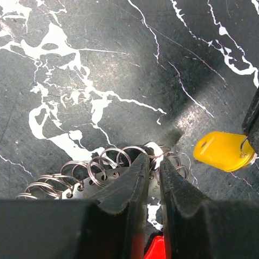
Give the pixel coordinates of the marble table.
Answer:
(13, 70)

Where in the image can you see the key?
(221, 150)

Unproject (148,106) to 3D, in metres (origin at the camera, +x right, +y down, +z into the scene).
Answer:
(0.014, -0.017, 0.167)

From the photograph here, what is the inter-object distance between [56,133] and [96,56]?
0.058 m

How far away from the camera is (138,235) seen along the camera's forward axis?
9.8 centimetres

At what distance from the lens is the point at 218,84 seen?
17.5 cm

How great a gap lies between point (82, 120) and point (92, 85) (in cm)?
2.4

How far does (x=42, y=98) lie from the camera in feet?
0.517

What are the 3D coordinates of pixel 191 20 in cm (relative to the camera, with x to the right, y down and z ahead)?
(4.6, -8.1, 17.0)

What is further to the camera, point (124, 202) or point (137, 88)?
point (137, 88)

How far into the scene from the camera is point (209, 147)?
131 mm

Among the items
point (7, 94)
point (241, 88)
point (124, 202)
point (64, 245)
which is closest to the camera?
point (64, 245)

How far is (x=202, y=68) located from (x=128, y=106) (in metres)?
0.064

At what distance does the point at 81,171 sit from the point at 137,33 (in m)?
0.104

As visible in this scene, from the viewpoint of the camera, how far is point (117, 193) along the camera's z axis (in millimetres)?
84

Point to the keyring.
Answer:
(94, 171)

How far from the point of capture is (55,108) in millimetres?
159

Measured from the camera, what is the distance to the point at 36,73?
157 mm

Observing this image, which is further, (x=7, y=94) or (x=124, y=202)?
(x=7, y=94)

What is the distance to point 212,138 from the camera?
0.134 metres
